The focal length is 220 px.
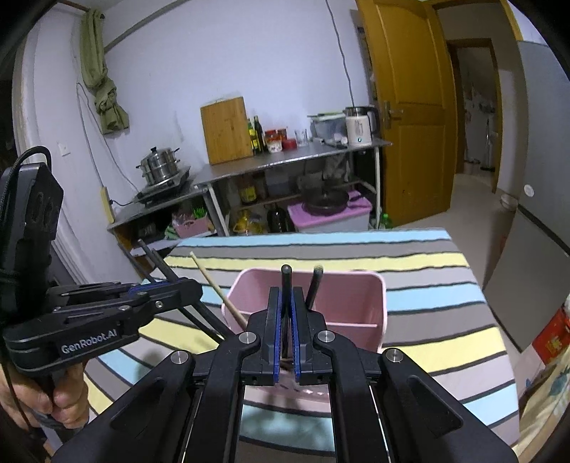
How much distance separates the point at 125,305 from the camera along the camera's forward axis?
9.1 cm

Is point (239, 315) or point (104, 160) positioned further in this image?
point (104, 160)

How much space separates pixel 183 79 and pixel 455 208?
8.588 feet

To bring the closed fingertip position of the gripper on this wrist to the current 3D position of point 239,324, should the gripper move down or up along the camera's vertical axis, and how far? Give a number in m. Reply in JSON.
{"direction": "down", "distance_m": 0.052}

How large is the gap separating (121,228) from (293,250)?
1.29m

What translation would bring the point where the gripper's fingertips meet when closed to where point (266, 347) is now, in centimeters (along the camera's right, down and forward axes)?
(-0.8, 0.5, -5.3)

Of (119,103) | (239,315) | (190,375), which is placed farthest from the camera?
(119,103)

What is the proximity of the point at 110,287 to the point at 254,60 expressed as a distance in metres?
1.64

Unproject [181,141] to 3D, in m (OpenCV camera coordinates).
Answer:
(-0.739, -0.712, 1.359)

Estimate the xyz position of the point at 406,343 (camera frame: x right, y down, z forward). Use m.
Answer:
(0.171, 0.146, 0.245)

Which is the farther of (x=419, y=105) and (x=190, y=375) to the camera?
(x=419, y=105)

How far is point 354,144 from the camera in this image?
115.1 cm

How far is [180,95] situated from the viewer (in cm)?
118.4

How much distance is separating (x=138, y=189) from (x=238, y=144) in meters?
0.88

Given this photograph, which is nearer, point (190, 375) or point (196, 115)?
point (190, 375)

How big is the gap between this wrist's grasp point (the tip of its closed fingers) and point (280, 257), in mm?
352

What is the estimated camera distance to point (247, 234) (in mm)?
1505

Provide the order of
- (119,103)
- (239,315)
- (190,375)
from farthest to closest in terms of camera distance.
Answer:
(119,103) > (239,315) > (190,375)

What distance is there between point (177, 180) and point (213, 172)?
0.742ft

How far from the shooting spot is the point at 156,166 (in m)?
1.11

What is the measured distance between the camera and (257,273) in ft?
0.78

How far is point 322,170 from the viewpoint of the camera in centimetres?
153.8

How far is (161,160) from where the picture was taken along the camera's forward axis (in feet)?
3.66

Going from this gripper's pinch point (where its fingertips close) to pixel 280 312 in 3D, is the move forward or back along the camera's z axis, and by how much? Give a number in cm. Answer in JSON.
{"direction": "back", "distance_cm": 3.1}

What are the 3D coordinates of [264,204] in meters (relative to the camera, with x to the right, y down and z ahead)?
(-0.133, -0.246, 1.551)

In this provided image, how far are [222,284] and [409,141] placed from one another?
60.33 inches

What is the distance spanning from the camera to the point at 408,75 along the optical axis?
99.7 centimetres
